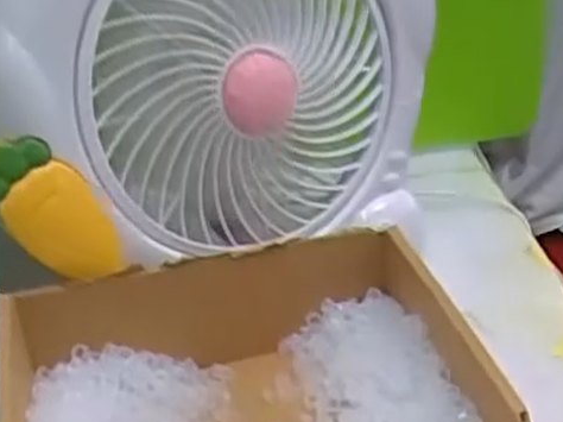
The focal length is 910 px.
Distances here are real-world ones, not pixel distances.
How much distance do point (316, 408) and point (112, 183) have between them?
0.508ft

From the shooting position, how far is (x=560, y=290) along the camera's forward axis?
21.34 inches

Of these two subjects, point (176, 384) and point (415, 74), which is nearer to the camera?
point (176, 384)

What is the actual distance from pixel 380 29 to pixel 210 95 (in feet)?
0.387

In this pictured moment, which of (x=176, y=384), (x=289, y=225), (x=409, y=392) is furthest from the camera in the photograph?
(x=289, y=225)

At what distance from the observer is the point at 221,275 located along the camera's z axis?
0.485 m

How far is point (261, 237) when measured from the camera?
54.0 centimetres

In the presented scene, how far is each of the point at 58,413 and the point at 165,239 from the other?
11.3cm

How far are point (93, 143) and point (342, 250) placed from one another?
14.0 centimetres

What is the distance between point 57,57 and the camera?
444 mm

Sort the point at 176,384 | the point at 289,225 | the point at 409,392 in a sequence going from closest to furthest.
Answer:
the point at 409,392
the point at 176,384
the point at 289,225

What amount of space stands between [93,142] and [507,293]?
10.07 inches

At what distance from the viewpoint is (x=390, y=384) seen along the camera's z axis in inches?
17.49

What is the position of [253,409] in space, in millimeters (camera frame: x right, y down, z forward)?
(-15, 103, 469)

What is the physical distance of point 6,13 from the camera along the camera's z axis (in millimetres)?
439

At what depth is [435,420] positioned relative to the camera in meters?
0.409

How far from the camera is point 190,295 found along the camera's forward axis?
49.6cm

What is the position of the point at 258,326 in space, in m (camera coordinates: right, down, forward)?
(-0.014, 0.069, 0.545)

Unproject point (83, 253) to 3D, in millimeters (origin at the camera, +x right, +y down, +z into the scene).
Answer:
(-100, 22, 474)

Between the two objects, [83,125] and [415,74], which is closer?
[83,125]

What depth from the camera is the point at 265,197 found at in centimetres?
52.2

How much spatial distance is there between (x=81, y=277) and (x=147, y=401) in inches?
2.81

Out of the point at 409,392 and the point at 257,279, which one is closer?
the point at 409,392
